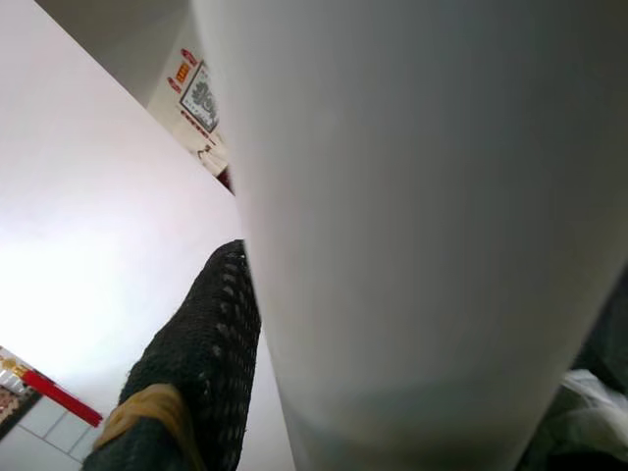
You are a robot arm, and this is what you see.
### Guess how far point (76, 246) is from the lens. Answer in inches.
27.4in.

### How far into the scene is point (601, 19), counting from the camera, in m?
0.037m.

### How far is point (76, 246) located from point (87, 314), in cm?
14.2cm.

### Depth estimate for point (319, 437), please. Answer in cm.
6.1cm.

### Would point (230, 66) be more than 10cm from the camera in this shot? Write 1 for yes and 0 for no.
0

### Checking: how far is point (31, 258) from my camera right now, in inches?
27.7in.

